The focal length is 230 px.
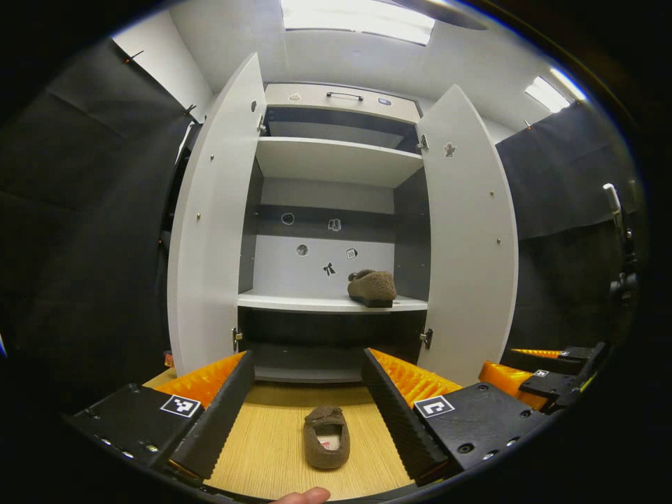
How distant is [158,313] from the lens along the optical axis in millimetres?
724

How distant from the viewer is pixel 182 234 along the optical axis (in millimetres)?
193

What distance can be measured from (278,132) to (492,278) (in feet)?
2.535

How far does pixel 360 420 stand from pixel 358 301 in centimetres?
34.5

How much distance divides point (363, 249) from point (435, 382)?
2.332ft

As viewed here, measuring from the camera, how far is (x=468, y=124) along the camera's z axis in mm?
319

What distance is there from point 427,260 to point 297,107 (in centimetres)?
60.6

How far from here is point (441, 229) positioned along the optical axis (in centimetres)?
47.6

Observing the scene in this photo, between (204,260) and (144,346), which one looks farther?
(144,346)

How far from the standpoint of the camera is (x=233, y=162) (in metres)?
0.335

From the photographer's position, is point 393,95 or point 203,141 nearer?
point 203,141

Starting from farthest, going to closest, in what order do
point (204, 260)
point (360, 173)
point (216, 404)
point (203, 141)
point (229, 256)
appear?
1. point (360, 173)
2. point (229, 256)
3. point (204, 260)
4. point (203, 141)
5. point (216, 404)

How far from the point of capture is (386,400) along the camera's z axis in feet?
0.295

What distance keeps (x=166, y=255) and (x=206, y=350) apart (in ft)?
2.688

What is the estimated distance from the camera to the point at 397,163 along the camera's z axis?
58.5 cm

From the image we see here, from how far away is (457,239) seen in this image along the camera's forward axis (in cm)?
41.2

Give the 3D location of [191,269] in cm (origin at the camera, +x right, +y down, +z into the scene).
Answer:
(-16.6, 2.3, 21.9)

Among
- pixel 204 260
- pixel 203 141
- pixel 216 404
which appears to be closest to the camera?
pixel 216 404

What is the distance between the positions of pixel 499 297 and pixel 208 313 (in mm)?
441

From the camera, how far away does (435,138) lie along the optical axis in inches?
18.18

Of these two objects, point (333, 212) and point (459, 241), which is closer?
point (459, 241)

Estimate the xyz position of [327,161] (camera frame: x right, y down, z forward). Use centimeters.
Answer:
(-2.1, -30.2, 60.8)

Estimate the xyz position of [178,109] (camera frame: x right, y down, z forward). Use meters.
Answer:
(-0.796, -0.867, 0.717)
